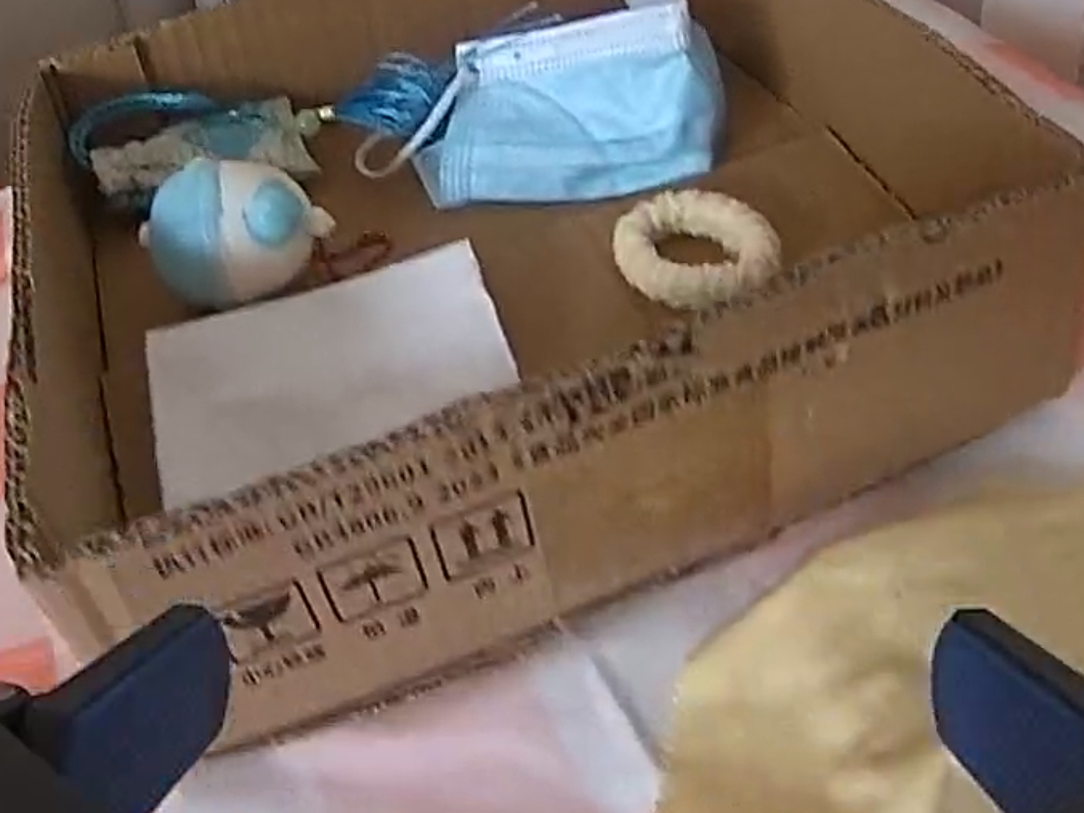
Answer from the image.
Would tapping the yellow cloth at (x=813, y=772) from the right move it closer to the middle of the image?
yes
If the blue face mask at (x=608, y=105) were used as a stand-in for the size of the box at (x=937, y=315), would that underestimate or overestimate the size of the box at (x=937, y=315)?
underestimate
Between the box at (x=937, y=315) and the image centre, which has the smaller pixel x-coordinate, the object or the centre?
the centre
If you kept only the pixel columns with index below width / 2, would the part of the box at (x=937, y=315) still be visible?
no
